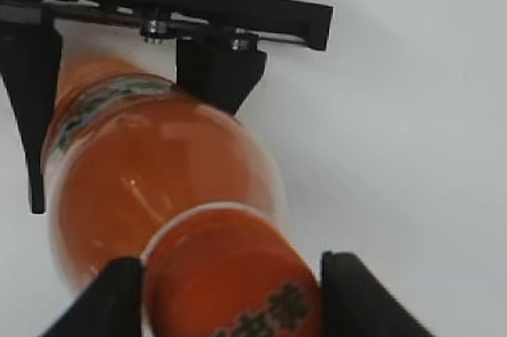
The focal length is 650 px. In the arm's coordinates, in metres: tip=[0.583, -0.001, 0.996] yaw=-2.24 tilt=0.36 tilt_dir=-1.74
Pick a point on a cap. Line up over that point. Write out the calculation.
Cap: at (232, 306)
Going straight down, the gripper lands at: (236, 308)
Offset right in the image ≈ -0.005 m
Offset up in the image ≈ 0.006 m
Image right, in the arm's axes = (cos(yaw), sin(yaw)) = (cos(-2.24), sin(-2.24)) = (-0.620, -0.784)
Image up, in the arm's axes = (-sin(yaw), cos(yaw)) = (0.784, -0.620)
Move = offset right × image right + offset up × image up = -0.005 × (-0.620, -0.784) + 0.006 × (0.784, -0.620) = (0.008, 0.000) m
New position = tip + move = (0.583, -0.001) + (0.008, 0.000) = (0.591, -0.001) m
Length of the move = √(0.008² + 0.000²) = 0.008 m
Lined up to begin with (within 0.02 m)? 0.008 < 0.02, so yes
